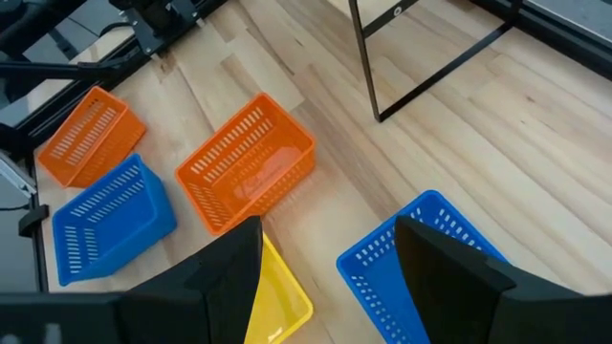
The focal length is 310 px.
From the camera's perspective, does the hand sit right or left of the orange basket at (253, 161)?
right

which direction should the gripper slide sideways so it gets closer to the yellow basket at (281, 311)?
left

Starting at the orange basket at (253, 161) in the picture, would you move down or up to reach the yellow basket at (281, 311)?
down

